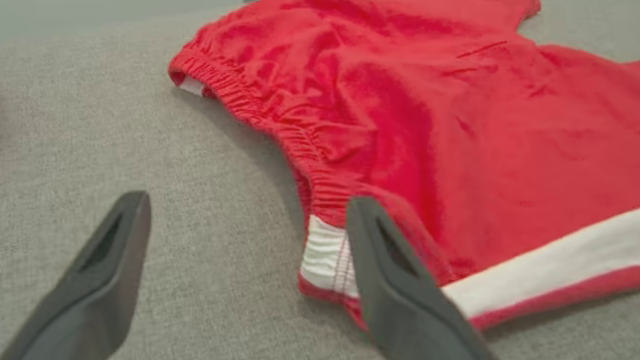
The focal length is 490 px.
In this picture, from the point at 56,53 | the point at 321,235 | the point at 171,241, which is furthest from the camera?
the point at 56,53

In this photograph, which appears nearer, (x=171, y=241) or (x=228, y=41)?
(x=171, y=241)

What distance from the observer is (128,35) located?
0.366m

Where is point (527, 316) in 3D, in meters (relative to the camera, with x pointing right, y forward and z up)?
(0.077, 0.199, -0.052)

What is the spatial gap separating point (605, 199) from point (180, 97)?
0.728 ft

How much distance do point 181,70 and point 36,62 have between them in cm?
13.8

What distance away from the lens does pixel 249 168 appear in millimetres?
240

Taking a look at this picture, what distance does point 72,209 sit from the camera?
20.8cm

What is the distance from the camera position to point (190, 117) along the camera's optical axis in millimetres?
268

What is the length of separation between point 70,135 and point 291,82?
126mm

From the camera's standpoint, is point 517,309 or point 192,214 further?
point 192,214

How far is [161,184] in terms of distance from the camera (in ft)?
0.737

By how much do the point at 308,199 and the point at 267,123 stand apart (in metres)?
0.049

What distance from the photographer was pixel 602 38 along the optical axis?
0.378 meters

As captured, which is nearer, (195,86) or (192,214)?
(192,214)

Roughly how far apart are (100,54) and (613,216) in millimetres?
320

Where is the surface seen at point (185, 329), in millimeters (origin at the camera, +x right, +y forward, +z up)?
(-50, 174, -56)

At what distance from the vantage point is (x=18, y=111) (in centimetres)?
26.5

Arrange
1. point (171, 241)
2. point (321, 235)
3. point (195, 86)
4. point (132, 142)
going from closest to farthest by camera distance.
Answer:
point (321, 235) → point (171, 241) → point (132, 142) → point (195, 86)

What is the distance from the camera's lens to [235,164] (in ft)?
0.792

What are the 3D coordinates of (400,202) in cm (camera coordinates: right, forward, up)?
(2.8, 18.2, -0.8)

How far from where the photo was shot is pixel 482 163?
0.248 m

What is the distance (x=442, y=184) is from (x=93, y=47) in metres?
0.276
